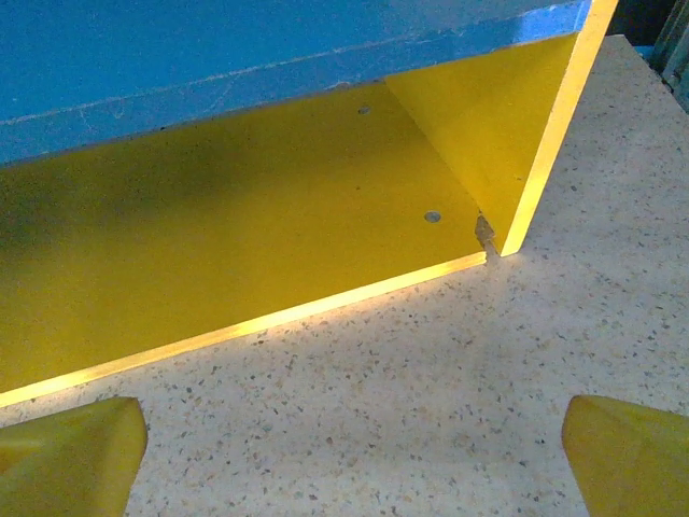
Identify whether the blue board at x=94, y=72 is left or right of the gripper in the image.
left

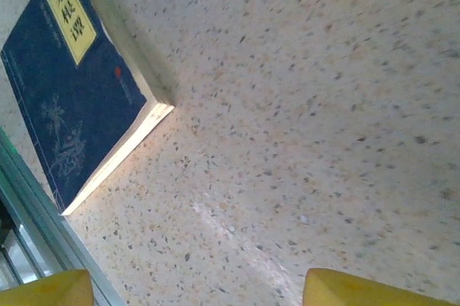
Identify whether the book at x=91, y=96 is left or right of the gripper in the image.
left

